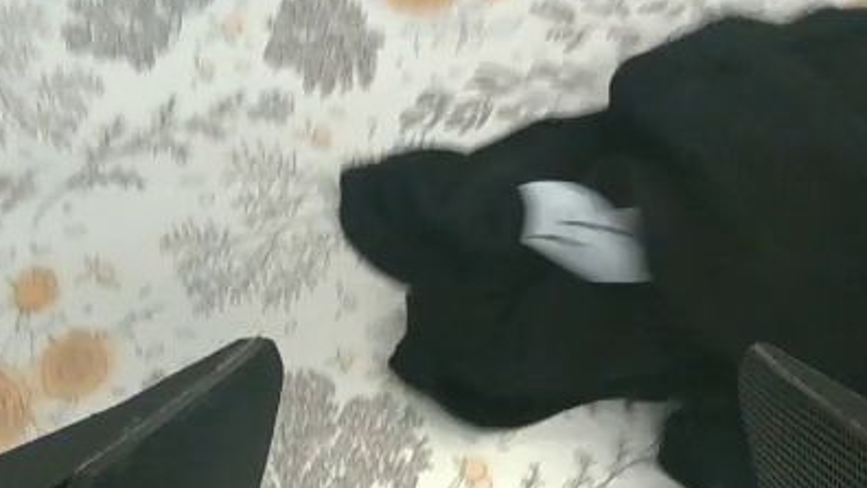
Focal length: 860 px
the black cloth at pixel <865, 195> side relative to gripper (left/right) ... right
forward gap from fingertips along the gripper's axis to the black cloth at pixel <865, 195> ... 18 cm
